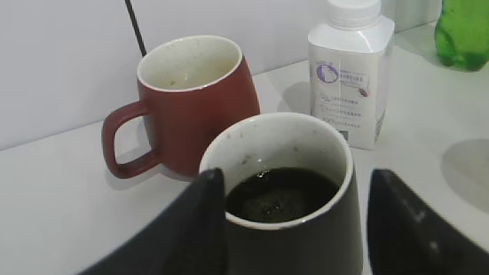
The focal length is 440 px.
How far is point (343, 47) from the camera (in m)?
0.305
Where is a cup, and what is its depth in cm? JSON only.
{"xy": [190, 75], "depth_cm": 36.1}
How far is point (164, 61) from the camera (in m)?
0.346
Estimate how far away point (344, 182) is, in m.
0.213
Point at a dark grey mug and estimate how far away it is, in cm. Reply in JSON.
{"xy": [300, 264], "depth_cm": 20.8}
